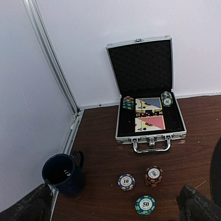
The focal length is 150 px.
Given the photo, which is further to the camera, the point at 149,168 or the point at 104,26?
the point at 104,26

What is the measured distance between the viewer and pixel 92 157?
44.7cm

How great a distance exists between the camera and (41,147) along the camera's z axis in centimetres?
44.3

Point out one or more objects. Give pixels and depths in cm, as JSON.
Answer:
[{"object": "navy mug", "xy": [63, 172], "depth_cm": 39.0}, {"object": "open metal case", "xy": [146, 64], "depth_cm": 48.7}]

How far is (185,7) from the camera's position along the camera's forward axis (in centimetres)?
37.6

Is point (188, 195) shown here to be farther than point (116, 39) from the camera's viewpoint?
No

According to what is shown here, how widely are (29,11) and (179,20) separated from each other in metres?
0.496

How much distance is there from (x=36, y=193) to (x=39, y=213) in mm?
15

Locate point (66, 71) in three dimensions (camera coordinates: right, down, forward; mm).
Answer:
(-171, -153, 582)

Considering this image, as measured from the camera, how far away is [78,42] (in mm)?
501

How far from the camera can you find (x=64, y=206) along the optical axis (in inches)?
13.33

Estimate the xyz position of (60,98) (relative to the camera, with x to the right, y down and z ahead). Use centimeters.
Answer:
(-19.7, -4.7, 58.9)

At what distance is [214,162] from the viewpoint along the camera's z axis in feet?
1.075

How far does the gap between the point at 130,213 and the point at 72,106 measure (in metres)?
0.492

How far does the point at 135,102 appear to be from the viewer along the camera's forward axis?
21.75 inches

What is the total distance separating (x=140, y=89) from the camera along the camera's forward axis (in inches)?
22.12

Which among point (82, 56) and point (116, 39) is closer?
point (116, 39)

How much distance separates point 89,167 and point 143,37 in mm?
439
